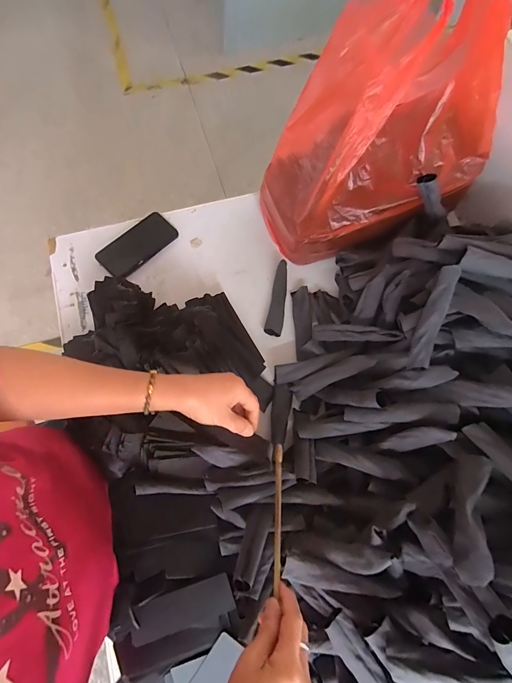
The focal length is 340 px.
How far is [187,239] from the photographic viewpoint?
2.368ft

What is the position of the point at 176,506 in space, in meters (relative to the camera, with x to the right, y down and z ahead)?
(-0.132, 0.270, 0.534)

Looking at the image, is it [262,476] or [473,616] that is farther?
[262,476]

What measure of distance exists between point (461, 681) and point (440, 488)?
0.19 metres

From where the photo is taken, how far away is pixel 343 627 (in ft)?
1.26

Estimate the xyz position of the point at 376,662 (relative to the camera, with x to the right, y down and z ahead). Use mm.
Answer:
(137, 370, 382)

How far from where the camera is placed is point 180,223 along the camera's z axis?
73.4 centimetres

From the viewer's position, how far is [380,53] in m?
0.48

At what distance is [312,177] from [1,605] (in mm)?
638

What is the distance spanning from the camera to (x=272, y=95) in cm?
190.0

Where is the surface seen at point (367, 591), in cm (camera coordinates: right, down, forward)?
(14.1, 32.1, 42.8)

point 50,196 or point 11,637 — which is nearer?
point 11,637

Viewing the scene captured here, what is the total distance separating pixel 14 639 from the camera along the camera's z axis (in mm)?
205

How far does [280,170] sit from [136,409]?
0.51m

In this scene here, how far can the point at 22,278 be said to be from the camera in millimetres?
1509

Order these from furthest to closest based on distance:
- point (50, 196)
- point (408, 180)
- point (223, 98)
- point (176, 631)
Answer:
point (223, 98) → point (50, 196) → point (408, 180) → point (176, 631)

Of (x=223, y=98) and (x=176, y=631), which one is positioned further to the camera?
(x=223, y=98)

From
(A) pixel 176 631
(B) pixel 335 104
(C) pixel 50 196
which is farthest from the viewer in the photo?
(C) pixel 50 196

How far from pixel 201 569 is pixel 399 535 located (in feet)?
0.93

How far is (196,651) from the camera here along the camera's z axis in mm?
446

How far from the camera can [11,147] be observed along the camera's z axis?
5.368ft

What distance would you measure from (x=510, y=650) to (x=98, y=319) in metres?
0.63

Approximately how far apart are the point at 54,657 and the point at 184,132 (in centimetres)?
229.0
